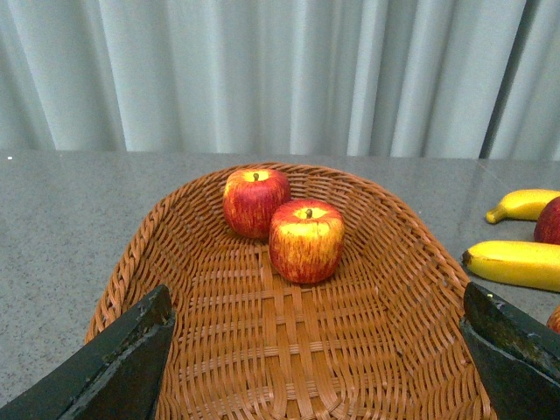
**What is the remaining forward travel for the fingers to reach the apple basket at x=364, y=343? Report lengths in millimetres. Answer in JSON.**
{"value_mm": 97}

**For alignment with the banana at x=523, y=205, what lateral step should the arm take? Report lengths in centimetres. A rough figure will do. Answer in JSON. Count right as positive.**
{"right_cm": 29}

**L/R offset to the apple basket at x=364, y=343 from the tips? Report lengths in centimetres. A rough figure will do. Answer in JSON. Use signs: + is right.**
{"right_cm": 5}

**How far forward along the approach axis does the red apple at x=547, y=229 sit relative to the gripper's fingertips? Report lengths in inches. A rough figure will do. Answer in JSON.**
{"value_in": 9}

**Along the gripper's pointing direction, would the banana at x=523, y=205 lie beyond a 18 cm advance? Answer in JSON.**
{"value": true}

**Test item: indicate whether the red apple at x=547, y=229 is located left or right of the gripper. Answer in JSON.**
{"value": "right"}

